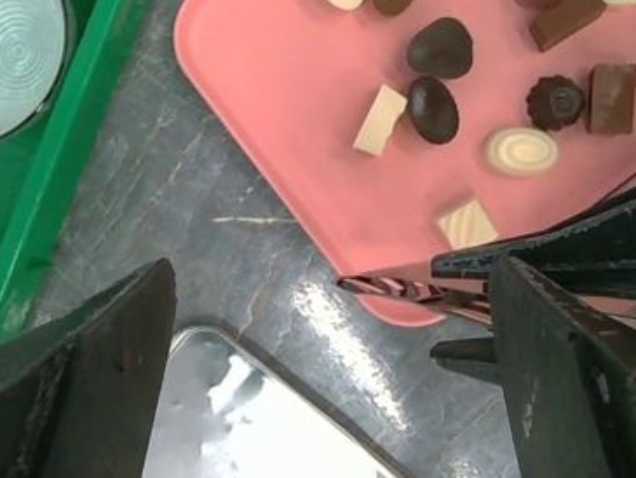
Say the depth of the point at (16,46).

Around 369 mm.

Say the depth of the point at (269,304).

Around 383 mm.

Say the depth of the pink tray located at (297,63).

Around 367 mm.

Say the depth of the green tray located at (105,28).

Around 318 mm.

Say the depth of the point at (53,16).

Around 346 mm.

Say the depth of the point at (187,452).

Around 392 mm.

